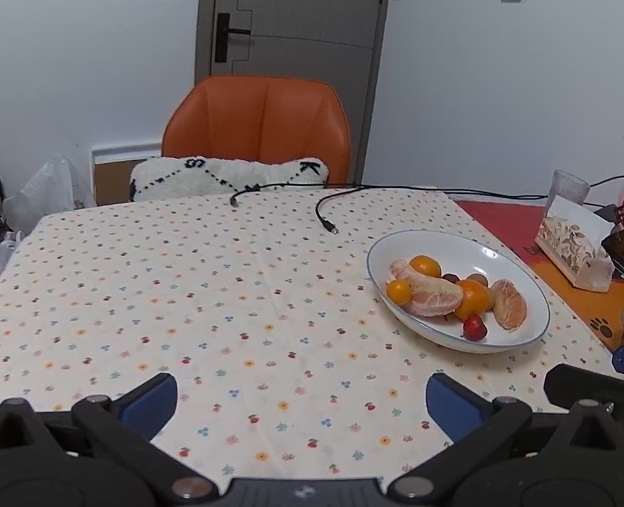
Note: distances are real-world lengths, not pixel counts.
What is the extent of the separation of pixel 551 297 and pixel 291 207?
1.289 ft

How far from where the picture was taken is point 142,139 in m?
1.574

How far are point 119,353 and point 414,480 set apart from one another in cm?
29.4

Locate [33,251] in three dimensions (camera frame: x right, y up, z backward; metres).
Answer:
(-0.364, 0.012, -0.401)

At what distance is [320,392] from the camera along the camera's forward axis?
0.279 meters

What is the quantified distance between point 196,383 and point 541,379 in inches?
12.52

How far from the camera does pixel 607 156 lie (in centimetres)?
72.8

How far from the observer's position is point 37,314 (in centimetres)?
30.6

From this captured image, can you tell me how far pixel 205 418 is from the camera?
0.803ft

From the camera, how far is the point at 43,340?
27.9cm

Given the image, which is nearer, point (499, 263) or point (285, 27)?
point (499, 263)

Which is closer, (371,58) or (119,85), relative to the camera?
(119,85)

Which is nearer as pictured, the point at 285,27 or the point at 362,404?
the point at 362,404

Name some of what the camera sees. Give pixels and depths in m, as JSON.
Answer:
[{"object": "tissue pack", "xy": [572, 247], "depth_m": 0.481}, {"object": "orange chair", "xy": [257, 125], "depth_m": 0.948}, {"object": "dotted cloth", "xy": [206, 293], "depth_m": 0.369}]

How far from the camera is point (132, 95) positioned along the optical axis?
1.457m

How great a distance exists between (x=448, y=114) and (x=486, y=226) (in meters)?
0.889

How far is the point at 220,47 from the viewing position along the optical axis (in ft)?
4.835

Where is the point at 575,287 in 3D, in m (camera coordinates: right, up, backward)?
(0.401, -0.042, -0.473)
